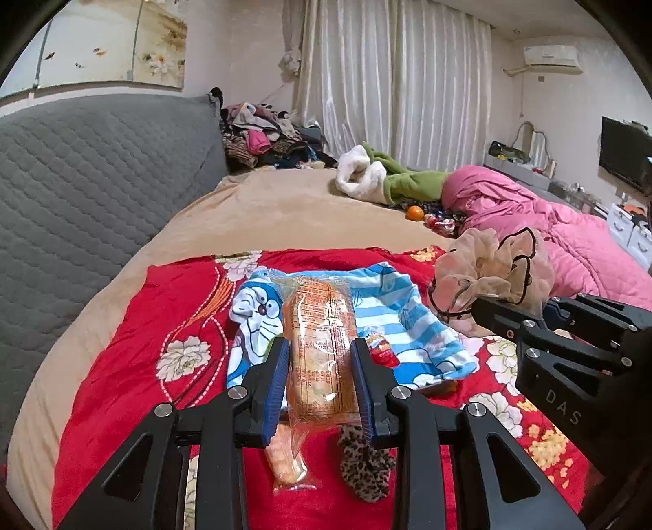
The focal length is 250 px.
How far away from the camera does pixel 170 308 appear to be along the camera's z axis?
1.401ft

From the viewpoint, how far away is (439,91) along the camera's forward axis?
193.3 centimetres

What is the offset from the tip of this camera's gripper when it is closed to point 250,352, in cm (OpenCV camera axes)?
(-10.5, 7.2, 21.7)

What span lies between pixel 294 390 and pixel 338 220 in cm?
77.2

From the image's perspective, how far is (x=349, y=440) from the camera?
0.228m

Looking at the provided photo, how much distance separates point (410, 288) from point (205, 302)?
0.392m

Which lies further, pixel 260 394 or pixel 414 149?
pixel 414 149

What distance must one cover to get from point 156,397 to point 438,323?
44.3 cm

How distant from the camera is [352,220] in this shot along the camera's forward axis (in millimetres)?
844

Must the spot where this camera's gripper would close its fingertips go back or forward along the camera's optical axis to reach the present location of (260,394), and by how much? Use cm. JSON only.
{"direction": "back", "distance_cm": 5.7}

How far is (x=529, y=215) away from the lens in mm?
594

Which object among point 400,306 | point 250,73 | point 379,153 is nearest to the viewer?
point 400,306

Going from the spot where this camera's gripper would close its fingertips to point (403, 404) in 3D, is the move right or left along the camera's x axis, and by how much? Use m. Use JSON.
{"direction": "right", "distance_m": 0.025}

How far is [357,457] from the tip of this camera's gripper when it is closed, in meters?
0.181

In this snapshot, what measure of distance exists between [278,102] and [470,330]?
8.923ft

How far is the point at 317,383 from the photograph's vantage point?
0.338ft

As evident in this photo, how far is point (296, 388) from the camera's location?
0.101 m

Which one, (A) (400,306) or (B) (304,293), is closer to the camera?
(B) (304,293)

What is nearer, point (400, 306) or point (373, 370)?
point (373, 370)

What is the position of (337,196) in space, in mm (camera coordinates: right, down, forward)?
(69, -366, 1071)

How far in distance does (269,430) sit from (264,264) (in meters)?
0.531

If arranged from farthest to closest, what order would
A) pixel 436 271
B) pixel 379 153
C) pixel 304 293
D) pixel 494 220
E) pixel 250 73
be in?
1. pixel 250 73
2. pixel 379 153
3. pixel 494 220
4. pixel 436 271
5. pixel 304 293

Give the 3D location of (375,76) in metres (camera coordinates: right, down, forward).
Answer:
(0.533, -2.001, 1.853)

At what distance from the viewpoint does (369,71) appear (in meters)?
1.825

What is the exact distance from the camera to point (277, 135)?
5.413 ft

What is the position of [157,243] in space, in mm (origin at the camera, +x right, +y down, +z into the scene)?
(-545, -119, 699)

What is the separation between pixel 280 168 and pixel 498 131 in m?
2.733
